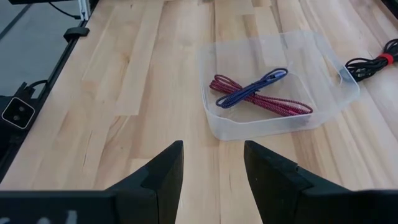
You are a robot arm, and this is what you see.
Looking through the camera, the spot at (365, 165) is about 28 cm away.
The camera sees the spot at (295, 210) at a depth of 6 cm.
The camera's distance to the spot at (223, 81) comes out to 36 cm.
